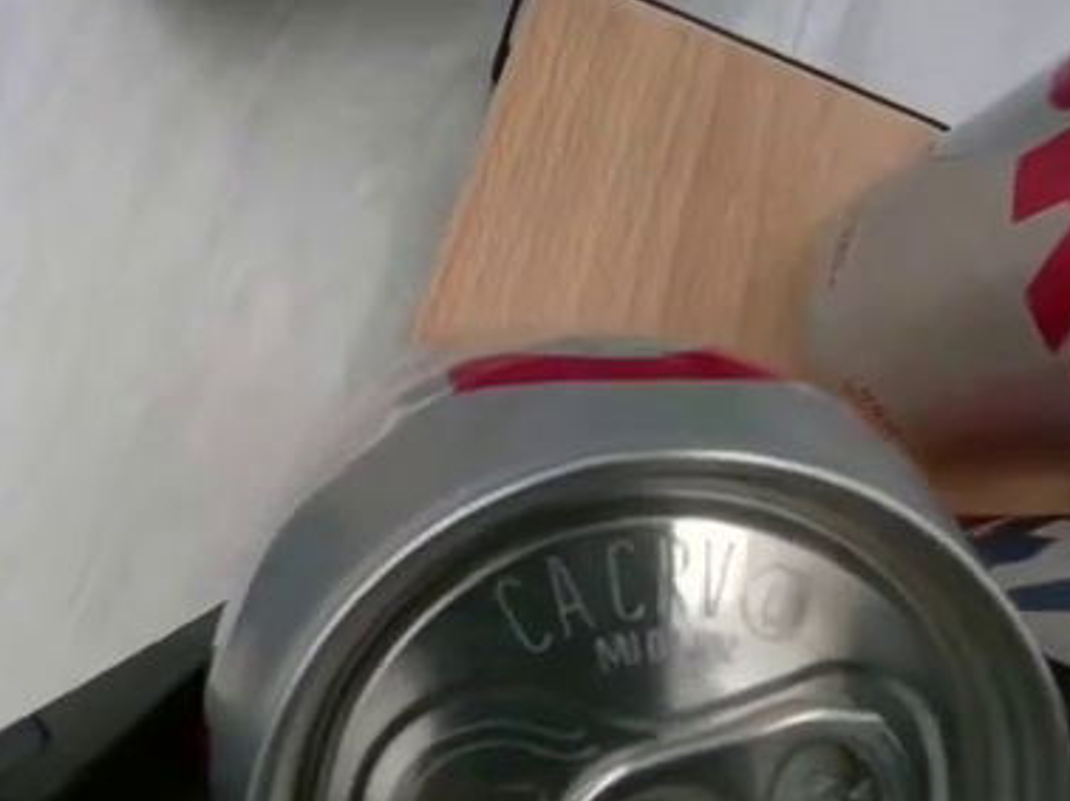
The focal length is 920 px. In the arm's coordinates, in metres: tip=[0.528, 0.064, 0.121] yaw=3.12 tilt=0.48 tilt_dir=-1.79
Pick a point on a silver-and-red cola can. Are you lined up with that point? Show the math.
Silver-and-red cola can: at (641, 754)
Where the gripper would land: (556, 656)
Offset right in the image ≈ -0.003 m
Offset up in the image ≈ -0.003 m
Image right, in the arm's axes = (cos(yaw), sin(yaw)) = (cos(3.12), sin(3.12)) = (-1.000, 0.022)
Image up, in the arm's axes = (-sin(yaw), cos(yaw)) = (-0.022, -1.000)
Move = offset right * image right + offset up * image up = -0.003 * (-1.000, 0.022) + (-0.003) * (-0.022, -1.000) = (0.003, 0.003) m
Goal = tip + move = (0.528, 0.064) + (0.003, 0.003) = (0.531, 0.067) m
Distance to move = sqrt(0.003^2 + 0.003^2) = 0.004 m
Lined up (within 0.02 m)? 0.004 < 0.02, so yes
